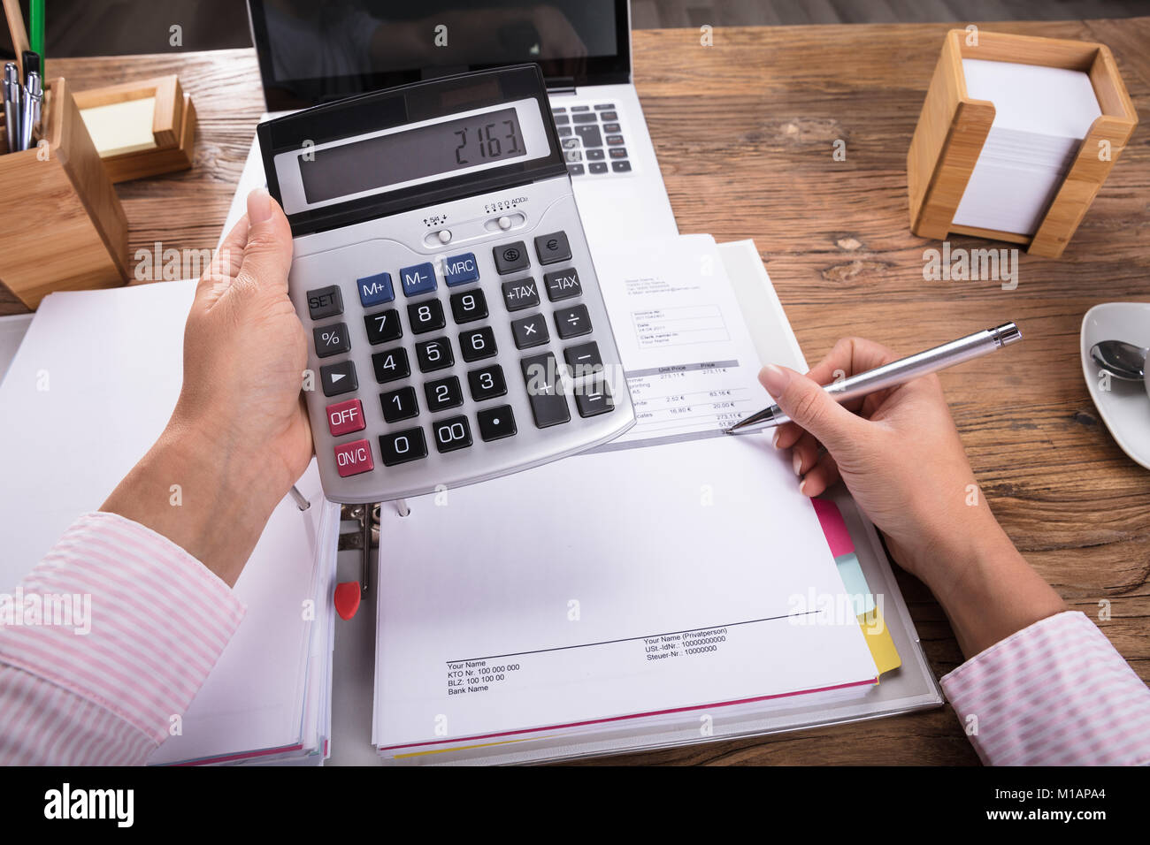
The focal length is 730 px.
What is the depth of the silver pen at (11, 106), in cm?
54.5
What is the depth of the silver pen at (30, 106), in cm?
55.0
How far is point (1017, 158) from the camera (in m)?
0.617
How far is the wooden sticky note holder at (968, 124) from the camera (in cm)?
62.5
